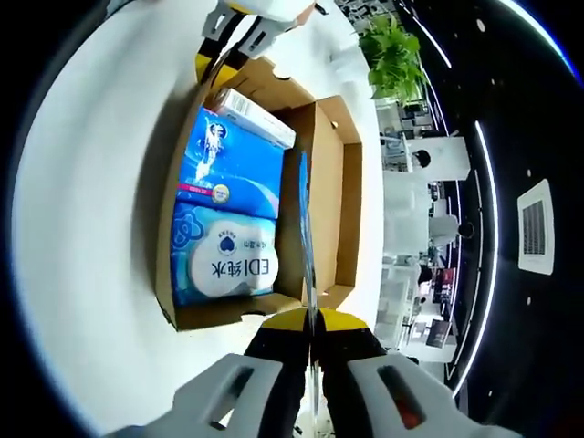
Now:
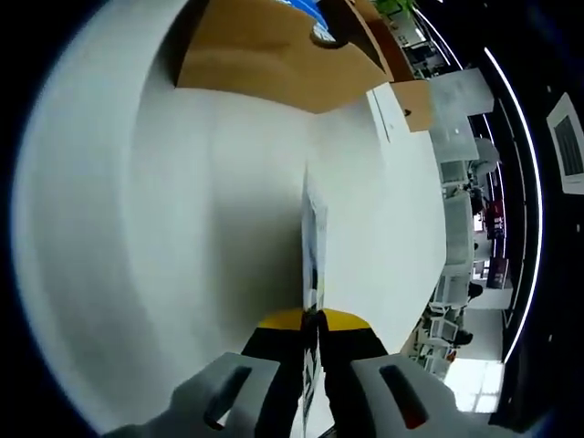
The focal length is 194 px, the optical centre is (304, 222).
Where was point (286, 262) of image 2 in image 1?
hidden
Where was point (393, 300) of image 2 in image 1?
hidden
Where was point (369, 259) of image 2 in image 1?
hidden
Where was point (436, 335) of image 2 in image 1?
hidden
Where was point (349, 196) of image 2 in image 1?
hidden
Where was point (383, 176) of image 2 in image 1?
hidden
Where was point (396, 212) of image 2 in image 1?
hidden
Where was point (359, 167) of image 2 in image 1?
hidden
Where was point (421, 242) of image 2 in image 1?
hidden
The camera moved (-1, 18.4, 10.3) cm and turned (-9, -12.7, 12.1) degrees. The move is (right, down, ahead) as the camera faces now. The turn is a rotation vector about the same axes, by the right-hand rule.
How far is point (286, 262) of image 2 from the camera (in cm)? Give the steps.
In image 1: hidden, so can't triangulate
Estimated depth ~ 15.5 cm
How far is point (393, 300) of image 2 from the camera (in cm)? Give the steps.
In image 1: hidden, so can't triangulate
Estimated depth ~ 28.6 cm
